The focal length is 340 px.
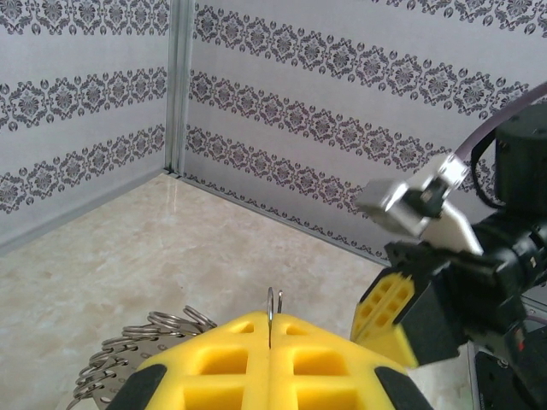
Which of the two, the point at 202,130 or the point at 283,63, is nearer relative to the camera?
the point at 283,63

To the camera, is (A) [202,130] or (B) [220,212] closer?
(B) [220,212]

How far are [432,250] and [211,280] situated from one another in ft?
1.260

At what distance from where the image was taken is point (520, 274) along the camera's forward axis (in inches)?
8.91

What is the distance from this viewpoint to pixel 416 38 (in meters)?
0.569

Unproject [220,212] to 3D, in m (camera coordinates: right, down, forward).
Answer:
(-0.103, 0.010, 0.728)

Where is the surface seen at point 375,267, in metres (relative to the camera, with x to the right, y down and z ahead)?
(0.214, 0.119, 0.666)

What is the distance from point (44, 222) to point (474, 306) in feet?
2.192

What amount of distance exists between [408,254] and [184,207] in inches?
21.24

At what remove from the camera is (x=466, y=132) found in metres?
0.596

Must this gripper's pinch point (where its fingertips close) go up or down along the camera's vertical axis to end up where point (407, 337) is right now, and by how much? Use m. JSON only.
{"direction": "down", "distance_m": 0.050}

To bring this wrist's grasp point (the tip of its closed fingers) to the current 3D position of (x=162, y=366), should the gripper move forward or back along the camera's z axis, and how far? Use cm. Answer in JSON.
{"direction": "back", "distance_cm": 2.9}

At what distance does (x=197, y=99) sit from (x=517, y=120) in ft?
2.257

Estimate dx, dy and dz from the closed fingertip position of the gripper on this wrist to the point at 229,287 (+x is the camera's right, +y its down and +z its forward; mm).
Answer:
(-63, 96, 456)

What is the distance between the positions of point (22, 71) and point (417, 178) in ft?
1.839

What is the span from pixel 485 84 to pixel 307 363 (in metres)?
0.645

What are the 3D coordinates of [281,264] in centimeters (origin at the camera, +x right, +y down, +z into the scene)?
(2.5, 10.4, 62.1)

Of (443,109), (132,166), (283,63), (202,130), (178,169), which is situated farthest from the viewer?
(178,169)

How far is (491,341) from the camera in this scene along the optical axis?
0.712ft

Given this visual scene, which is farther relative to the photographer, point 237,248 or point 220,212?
point 220,212

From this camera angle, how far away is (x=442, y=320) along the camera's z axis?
0.738 ft

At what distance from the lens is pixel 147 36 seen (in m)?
0.673

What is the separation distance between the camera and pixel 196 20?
717 millimetres

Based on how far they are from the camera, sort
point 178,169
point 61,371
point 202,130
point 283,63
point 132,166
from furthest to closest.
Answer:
1. point 178,169
2. point 202,130
3. point 132,166
4. point 283,63
5. point 61,371

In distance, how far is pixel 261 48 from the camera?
68.5 cm

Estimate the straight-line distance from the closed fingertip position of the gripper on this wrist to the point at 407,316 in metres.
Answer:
0.157

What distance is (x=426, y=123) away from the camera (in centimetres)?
61.6
